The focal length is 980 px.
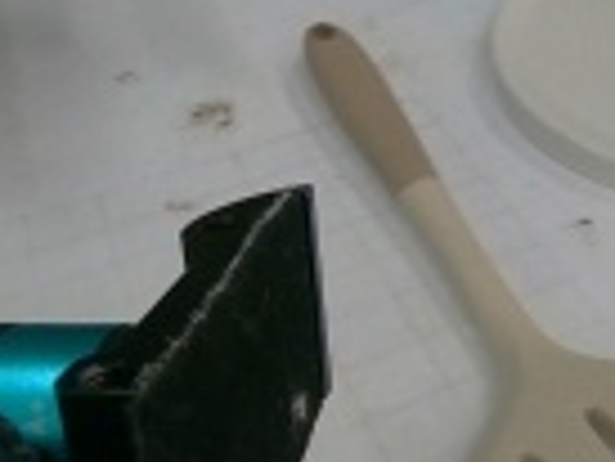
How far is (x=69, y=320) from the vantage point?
31.7 cm

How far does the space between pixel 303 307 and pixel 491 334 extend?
0.180 metres

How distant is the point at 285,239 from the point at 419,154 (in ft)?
0.773

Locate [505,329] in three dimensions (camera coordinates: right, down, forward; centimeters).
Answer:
(5.4, 2.7, 26.5)

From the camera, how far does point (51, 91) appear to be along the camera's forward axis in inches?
16.76

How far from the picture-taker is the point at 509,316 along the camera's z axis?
26.9 cm

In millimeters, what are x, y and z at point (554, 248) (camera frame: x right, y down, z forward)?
(76, 6, 297)

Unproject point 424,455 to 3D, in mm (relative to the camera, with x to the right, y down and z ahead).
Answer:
(30, 57, 249)

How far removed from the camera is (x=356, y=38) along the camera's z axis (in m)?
0.421

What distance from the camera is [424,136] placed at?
356 millimetres

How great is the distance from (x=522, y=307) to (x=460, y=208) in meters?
0.056

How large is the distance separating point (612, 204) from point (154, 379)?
0.261 meters

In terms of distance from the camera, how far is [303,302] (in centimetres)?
9.7

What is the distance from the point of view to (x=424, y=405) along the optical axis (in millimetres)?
261

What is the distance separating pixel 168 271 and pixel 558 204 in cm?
12.5

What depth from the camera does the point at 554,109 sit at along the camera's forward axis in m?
0.334

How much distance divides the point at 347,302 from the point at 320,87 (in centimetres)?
11.4

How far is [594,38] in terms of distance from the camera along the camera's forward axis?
366 millimetres
